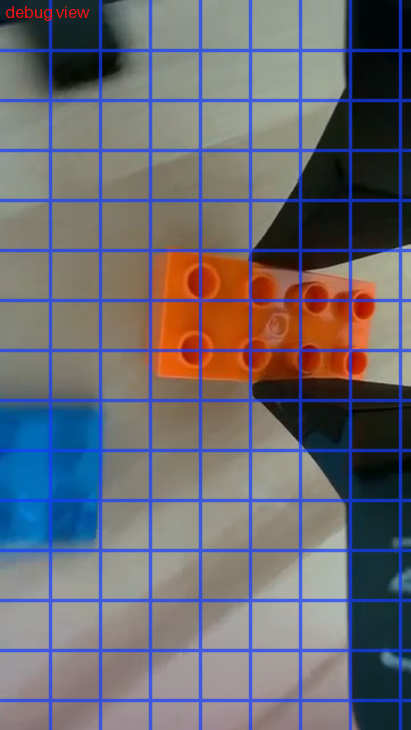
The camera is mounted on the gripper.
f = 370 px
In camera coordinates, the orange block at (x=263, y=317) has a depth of 95 mm.
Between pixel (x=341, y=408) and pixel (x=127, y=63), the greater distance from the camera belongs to pixel (x=127, y=63).
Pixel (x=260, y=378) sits 98 mm from the camera.
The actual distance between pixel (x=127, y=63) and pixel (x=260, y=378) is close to 98 mm.
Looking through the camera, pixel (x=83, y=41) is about 98 mm away.
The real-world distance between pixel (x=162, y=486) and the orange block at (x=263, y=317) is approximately 60 mm.
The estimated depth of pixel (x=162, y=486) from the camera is 113 mm.
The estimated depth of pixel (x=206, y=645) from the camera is 119 mm.
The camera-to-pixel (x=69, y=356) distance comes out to 103 mm.
